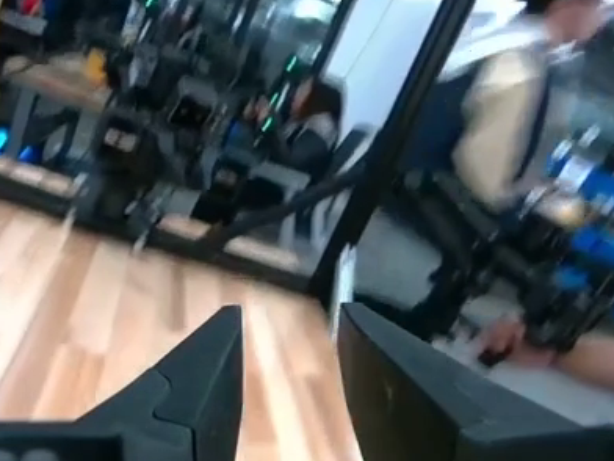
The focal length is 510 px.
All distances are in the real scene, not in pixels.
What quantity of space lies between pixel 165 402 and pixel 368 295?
0.93m

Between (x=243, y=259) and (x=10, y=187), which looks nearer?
(x=10, y=187)

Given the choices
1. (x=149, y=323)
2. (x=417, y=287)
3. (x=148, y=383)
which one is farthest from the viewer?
(x=417, y=287)

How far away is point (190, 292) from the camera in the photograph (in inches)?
27.60

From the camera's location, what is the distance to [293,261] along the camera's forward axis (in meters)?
0.94

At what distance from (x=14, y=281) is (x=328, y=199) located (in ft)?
1.54

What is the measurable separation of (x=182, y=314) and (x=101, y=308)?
10.9 cm

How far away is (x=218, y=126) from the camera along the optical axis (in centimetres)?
62.1

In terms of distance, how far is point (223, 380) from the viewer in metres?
0.07

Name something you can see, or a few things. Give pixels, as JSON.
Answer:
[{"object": "person", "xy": [544, 60]}]

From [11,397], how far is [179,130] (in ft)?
1.12

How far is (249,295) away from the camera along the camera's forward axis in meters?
0.78

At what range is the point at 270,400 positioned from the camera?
548 millimetres

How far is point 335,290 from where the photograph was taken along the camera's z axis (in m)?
0.83

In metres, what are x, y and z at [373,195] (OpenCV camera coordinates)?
(0.101, -0.055, 0.818)

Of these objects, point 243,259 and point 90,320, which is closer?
point 90,320

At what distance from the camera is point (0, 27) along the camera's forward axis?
9.687 feet

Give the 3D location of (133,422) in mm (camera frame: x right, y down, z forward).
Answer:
(-20, 23, 57)
